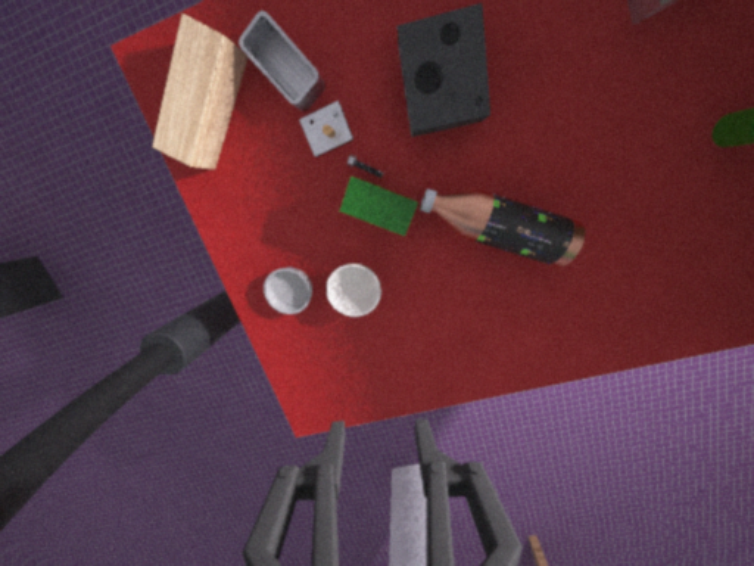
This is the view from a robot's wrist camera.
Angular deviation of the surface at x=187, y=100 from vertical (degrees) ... 90
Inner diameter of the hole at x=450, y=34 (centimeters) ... 2.4
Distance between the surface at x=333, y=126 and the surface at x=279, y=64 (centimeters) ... 11.0
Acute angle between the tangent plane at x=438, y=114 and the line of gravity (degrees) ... 90
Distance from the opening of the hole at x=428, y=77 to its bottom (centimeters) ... 2.3
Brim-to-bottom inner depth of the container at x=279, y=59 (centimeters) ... 3.6
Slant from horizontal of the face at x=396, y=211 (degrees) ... 0
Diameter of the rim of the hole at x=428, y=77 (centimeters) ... 3.6
